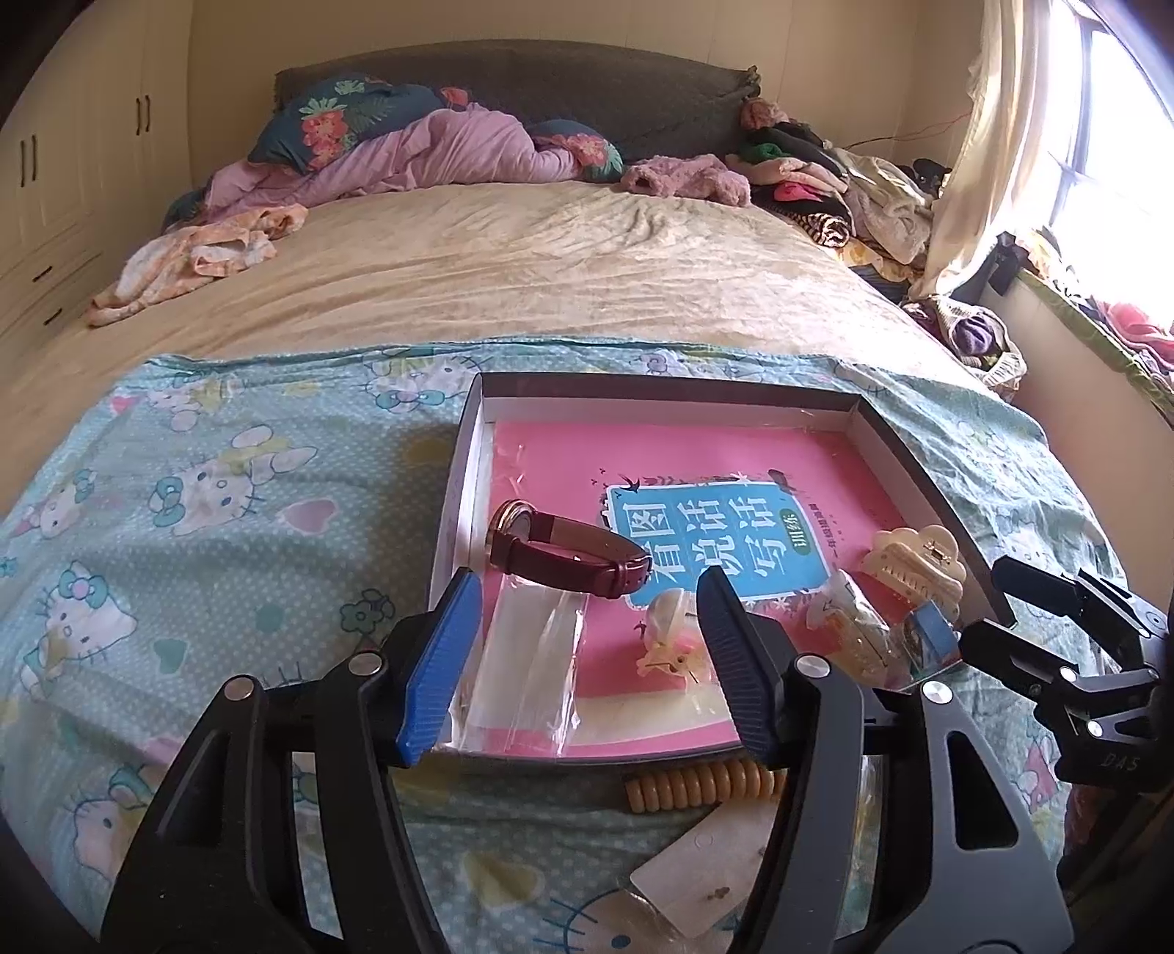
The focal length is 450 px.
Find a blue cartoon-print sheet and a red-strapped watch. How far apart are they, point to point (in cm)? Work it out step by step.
Blue cartoon-print sheet: pixel (226, 518), depth ≈ 20.4 cm
Red-strapped watch: pixel (609, 561), depth ≈ 18.8 cm
Offset in the image plane ≈ 22.3 cm
Depth offset = 20.4 - 18.8 = 1.6 cm
Distance = √(offset in the image plane² + depth offset²) = √(22.3² + 1.6²) = 22.4 cm
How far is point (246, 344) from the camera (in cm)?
36.1
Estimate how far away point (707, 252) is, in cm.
70.4
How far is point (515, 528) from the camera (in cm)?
19.7
